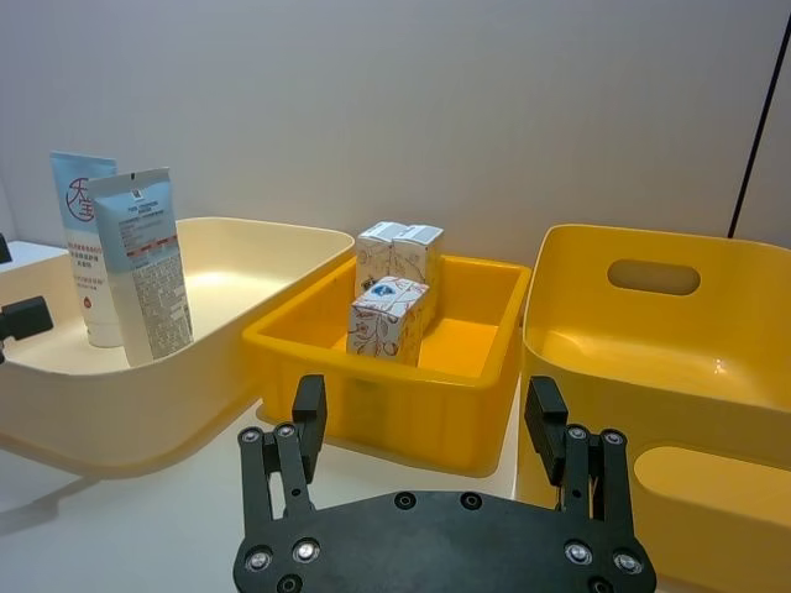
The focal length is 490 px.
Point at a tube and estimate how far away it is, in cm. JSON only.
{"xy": [136, 221], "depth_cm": 33.6}
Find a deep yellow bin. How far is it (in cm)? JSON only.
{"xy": [660, 330], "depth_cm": 47.1}
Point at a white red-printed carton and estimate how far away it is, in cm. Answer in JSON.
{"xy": [386, 328], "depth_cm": 30.5}
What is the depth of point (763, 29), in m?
0.38
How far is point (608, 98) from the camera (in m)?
0.43
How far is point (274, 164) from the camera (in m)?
0.57
